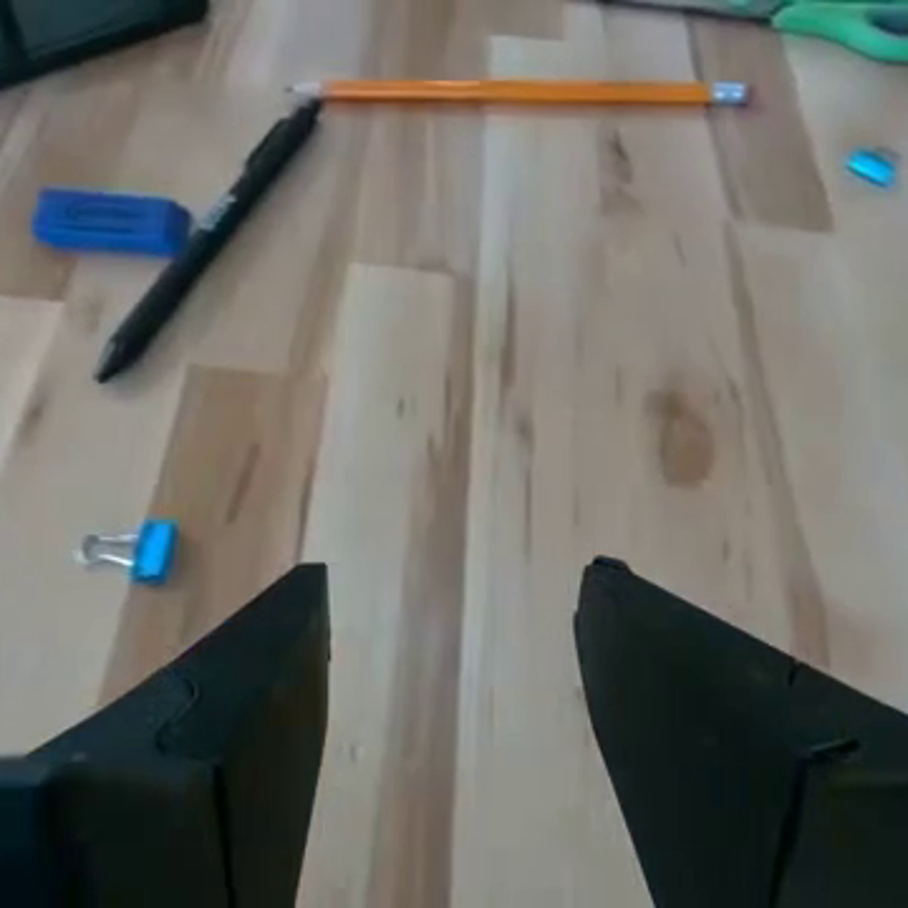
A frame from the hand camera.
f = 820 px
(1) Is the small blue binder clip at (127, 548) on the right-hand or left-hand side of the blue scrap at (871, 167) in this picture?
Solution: left
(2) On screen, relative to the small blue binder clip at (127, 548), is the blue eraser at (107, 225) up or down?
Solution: up
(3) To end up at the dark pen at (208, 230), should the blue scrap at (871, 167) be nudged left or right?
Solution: left
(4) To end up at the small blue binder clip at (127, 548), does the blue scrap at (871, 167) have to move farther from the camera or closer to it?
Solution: closer
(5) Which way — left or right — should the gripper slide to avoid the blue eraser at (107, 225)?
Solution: right
